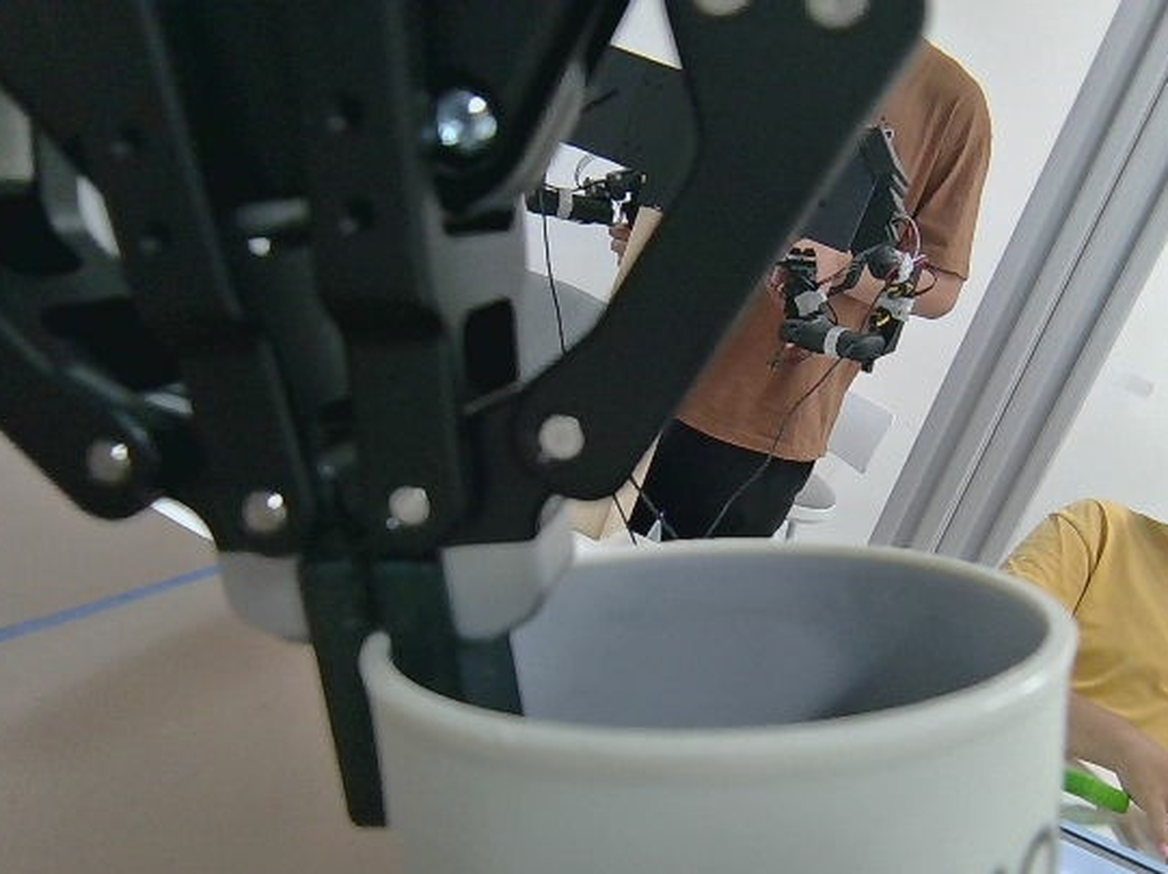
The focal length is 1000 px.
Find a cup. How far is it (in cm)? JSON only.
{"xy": [761, 810], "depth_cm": 8.5}
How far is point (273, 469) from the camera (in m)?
0.110
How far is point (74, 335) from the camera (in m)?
0.117
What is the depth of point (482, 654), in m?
0.122
